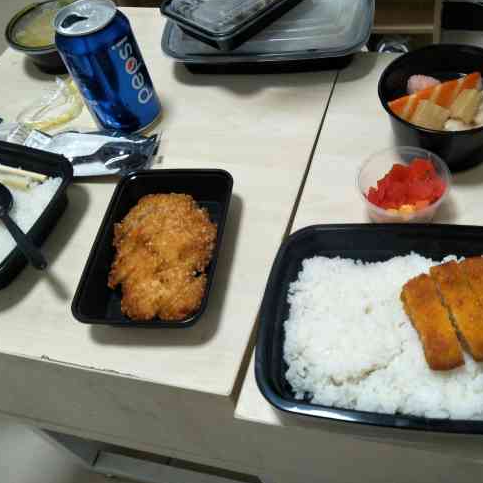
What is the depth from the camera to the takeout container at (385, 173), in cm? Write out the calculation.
Opposite edges: (357, 184), (449, 184)
Actual size across the view ≈ 7.6 cm
Size in the image = 449 - 357 = 92 px
Focal length ≈ 490 px
Distance = focal length · actual size / size in the image = 490 · 7.6 / 92 = 40.5 cm
